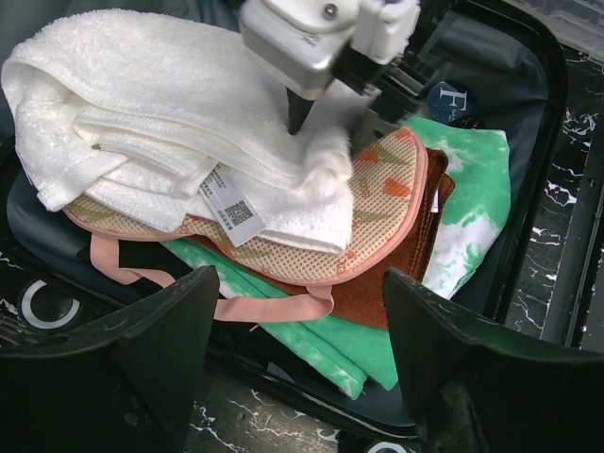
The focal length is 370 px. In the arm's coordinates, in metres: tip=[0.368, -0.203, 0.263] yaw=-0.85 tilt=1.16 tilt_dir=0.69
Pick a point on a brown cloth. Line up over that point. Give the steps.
Brown cloth: at (357, 297)
Spot straight below the gripper: (286, 306)
Gap right in the picture ~ 0.054 m
Gap up in the picture ~ 0.007 m
Picture right, in the arm's axes = (cos(yaw), sin(yaw)) = (cos(-0.85), sin(-0.85)) = (0.660, -0.751)
Picture up, in the arm's axes = (-sin(yaw), cos(yaw)) = (0.751, 0.660)
Move = gap right * picture right + gap up * picture up = 0.054 * (0.660, -0.751) + 0.007 * (0.751, 0.660) = (0.041, -0.036) m
Goal = tip + move = (0.368, -0.203) + (0.041, -0.036) = (0.409, -0.239) m
Distance to move = sqrt(0.041**2 + (-0.036)**2) = 0.055 m
Already lined up (within 0.02 m)? 0.055 >= 0.02, so no
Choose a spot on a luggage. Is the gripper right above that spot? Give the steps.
Luggage: at (492, 47)
Spot straight below the gripper: (286, 306)
Gap right in the picture ~ 0.205 m
Gap up in the picture ~ 0.267 m
Picture right, in the arm's axes = (cos(yaw), sin(yaw)) = (cos(-0.85), sin(-0.85)) = (0.660, -0.751)
Picture up, in the arm's axes = (-sin(yaw), cos(yaw)) = (0.751, 0.660)
Move = gap right * picture right + gap up * picture up = 0.205 * (0.660, -0.751) + 0.267 * (0.751, 0.660) = (0.336, 0.022) m
Goal = tip + move = (0.368, -0.203) + (0.336, 0.022) = (0.704, -0.181) m
Distance to move = sqrt(0.336**2 + 0.022**2) = 0.337 m
Lined up (within 0.02 m)? 0.337 >= 0.02, so no
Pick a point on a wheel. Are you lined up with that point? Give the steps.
Wheel: at (47, 310)
Spot straight below the gripper: (286, 306)
Gap right in the picture ~ -0.209 m
Gap up in the picture ~ -0.004 m
Picture right, in the arm's axes = (cos(yaw), sin(yaw)) = (cos(-0.85), sin(-0.85)) = (0.660, -0.751)
Picture up, in the arm's axes = (-sin(yaw), cos(yaw)) = (0.751, 0.660)
Move = gap right * picture right + gap up * picture up = -0.209 * (0.660, -0.751) + (-0.004) * (0.751, 0.660) = (-0.141, 0.154) m
Goal = tip + move = (0.368, -0.203) + (-0.141, 0.154) = (0.227, -0.049) m
Distance to move = sqrt((-0.141)**2 + 0.154**2) = 0.209 m
Lined up (within 0.02 m)? 0.209 >= 0.02, so no
